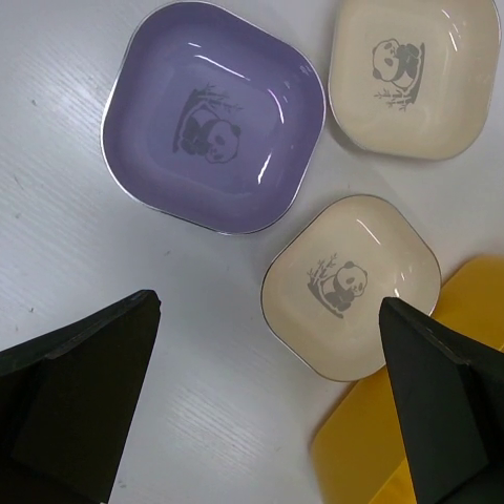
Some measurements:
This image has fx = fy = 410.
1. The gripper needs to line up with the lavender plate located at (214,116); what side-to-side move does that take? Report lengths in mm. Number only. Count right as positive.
-49
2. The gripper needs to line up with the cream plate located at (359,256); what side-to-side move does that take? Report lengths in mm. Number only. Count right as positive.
+73
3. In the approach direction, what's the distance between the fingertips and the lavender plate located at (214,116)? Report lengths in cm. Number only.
20.2
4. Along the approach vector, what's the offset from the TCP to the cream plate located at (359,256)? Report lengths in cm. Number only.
15.4
